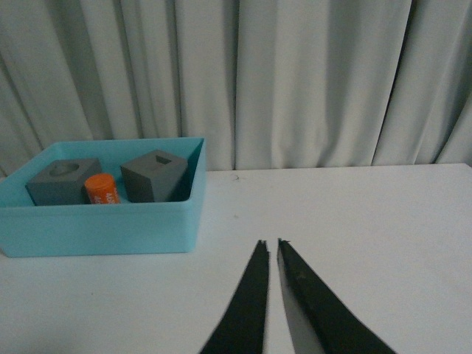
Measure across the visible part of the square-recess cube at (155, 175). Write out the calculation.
True size ≈ 11.1 cm
Edges: (123, 177), (183, 175)
Apparent size = √((183 − 123)² + (177 − 175)²) = 60 px
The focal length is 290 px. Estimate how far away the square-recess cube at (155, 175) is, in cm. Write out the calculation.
Depth = focal length × true size / apparent size = 290 × 11.1 / 60 = 53.6 cm
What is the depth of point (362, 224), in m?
0.518
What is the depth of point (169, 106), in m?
0.606
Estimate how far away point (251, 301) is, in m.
0.070
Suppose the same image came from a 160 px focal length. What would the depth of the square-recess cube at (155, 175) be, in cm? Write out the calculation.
Depth = focal length × true size / apparent size = 160 × 11.1 / 60 = 29.6 cm
